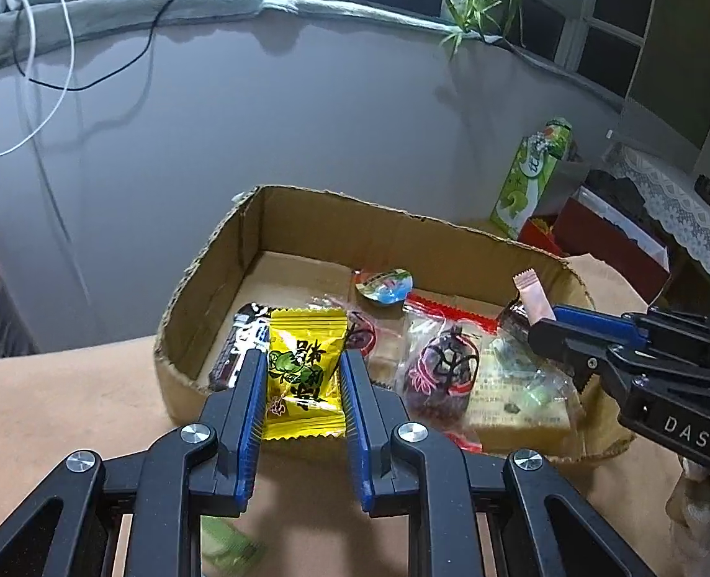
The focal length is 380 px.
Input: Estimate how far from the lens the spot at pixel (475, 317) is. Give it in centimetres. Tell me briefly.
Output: 20.0 centimetres from the camera.
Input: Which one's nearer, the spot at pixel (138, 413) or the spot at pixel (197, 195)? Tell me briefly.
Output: Going with the spot at pixel (138, 413).
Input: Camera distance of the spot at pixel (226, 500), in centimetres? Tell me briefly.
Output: 6.5 centimetres from the camera.
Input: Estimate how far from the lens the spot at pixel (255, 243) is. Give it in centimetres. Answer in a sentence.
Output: Its depth is about 27.6 centimetres.
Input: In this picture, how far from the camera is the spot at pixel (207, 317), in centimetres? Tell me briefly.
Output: 21.2 centimetres from the camera.
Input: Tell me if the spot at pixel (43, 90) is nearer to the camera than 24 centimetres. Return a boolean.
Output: False
